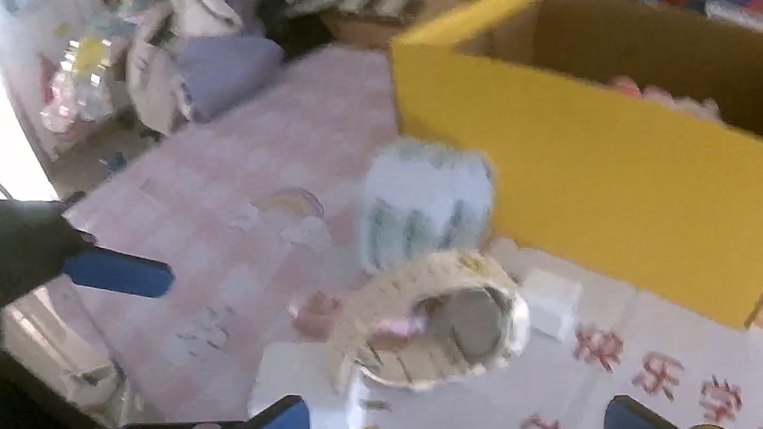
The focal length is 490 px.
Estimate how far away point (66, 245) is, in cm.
15.7
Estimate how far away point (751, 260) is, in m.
0.222
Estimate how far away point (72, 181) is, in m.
1.738
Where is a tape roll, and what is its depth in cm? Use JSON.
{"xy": [428, 195], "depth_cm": 22.8}
